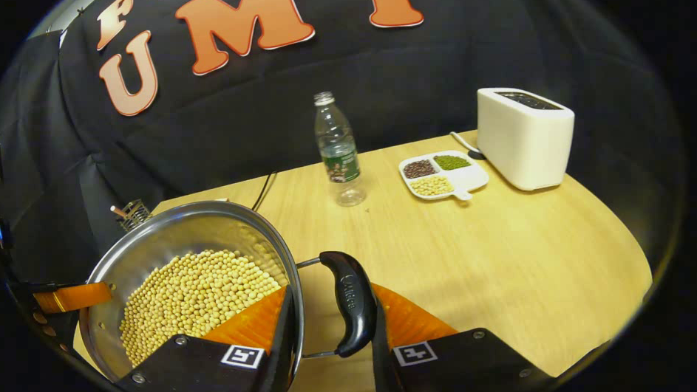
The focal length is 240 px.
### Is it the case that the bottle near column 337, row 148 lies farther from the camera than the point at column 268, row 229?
Yep.

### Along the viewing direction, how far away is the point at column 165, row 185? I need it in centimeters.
69.7 centimeters.

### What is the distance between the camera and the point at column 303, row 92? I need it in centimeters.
56.1 centimeters.

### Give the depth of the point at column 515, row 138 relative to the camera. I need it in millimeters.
300 millimeters.

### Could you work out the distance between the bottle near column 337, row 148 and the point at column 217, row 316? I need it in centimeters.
30.8 centimeters.

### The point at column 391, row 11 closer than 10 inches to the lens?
Nope.

